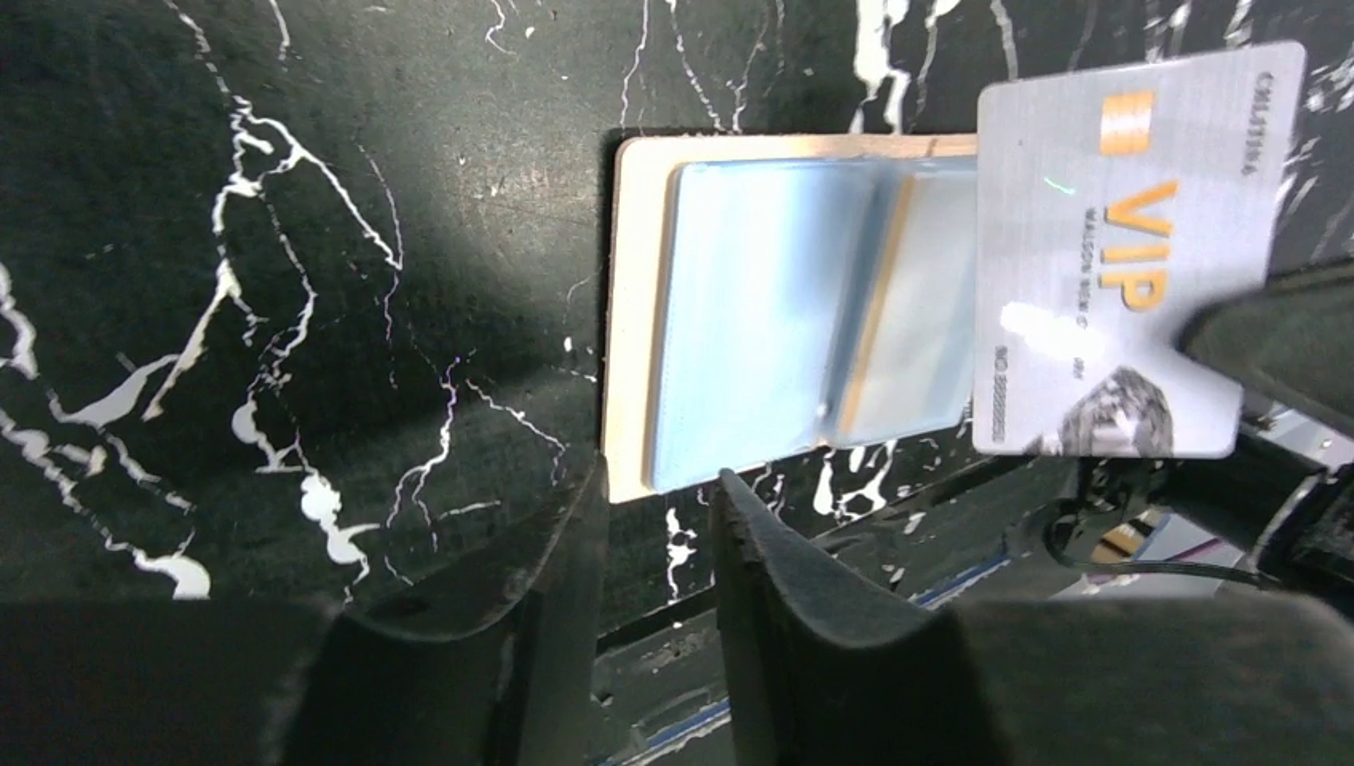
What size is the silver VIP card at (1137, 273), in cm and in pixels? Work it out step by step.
True size ~ 8.3 cm
Edges: (1134, 454), (1142, 65)
Size in pixels = sqrt((1142 - 1134)**2 + (454 - 65)**2) = 389 px
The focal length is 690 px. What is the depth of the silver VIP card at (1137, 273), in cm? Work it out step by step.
Depth = focal length * true size / size in pixels = 690 * 8.3 / 389 = 14.7 cm
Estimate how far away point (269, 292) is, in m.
0.14
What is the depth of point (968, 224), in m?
0.21
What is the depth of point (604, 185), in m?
0.16
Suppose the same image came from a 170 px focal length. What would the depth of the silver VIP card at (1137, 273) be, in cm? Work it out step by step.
Depth = focal length * true size / size in pixels = 170 * 8.3 / 389 = 3.6 cm
